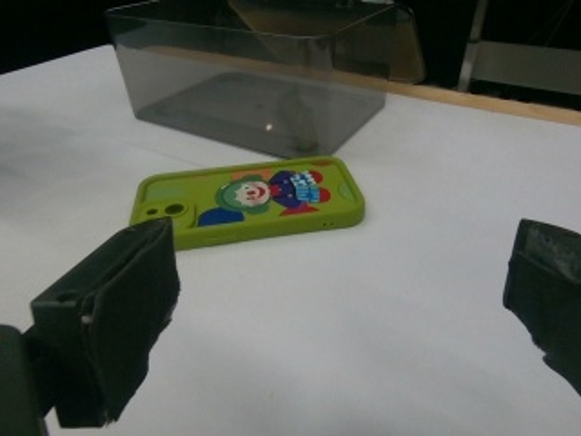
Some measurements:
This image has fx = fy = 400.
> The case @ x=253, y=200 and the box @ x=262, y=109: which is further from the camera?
The box.
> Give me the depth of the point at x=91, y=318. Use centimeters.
6.0 cm.
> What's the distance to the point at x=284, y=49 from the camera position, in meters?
0.270 m.
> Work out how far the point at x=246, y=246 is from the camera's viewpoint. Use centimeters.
24.4 cm.
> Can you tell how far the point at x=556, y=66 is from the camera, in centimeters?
144.3 cm.
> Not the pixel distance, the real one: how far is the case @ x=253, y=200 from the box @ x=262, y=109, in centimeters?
8.7 cm.
